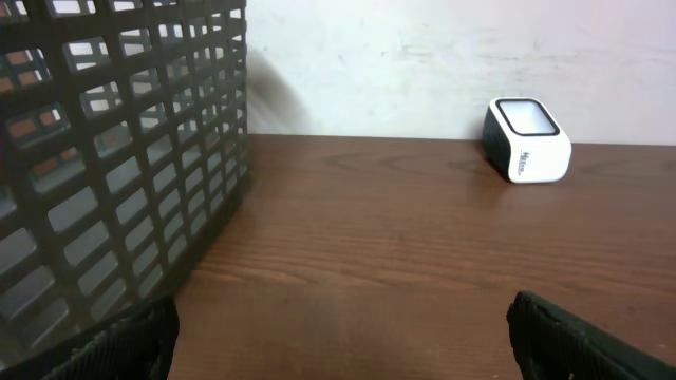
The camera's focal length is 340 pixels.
**Question:** Report the depth value at point <211, 145>.
**Answer:** 12 in.

**Question:** Report the depth value at point <550, 254>.
**Answer:** 14 in.

**Question:** Report the depth value at point <107, 297>.
**Answer:** 8 in.

**Question:** Report the depth value at point <456, 54>.
**Answer:** 21 in.

**Question:** Report the depth value at point <507, 38>.
**Answer:** 21 in.

**Question:** Report the depth value at point <232, 63>.
**Answer:** 13 in.

